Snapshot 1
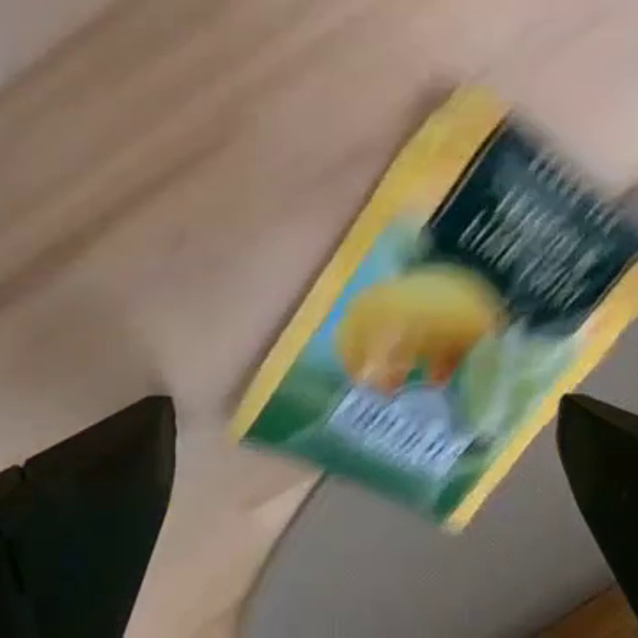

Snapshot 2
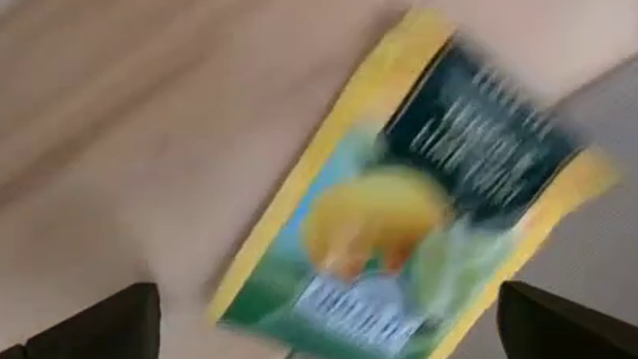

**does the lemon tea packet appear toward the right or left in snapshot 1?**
right

